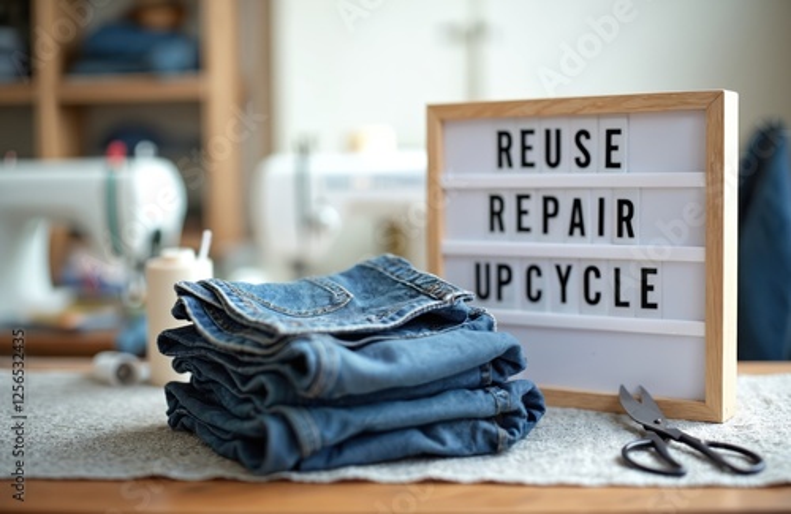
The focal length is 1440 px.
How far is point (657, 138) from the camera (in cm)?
132.9
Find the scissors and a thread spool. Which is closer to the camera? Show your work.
Scissors: at (666, 432), depth: about 121.0 cm
Thread spool: at (166, 299), depth: about 146.2 cm
Depths: 121.0 < 146.2
Closer to the camera: scissors
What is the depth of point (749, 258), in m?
1.96
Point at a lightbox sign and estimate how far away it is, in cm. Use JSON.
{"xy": [597, 238], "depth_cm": 136.5}
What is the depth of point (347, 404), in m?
1.15
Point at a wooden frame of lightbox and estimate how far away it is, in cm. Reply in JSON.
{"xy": [712, 249], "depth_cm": 129.6}
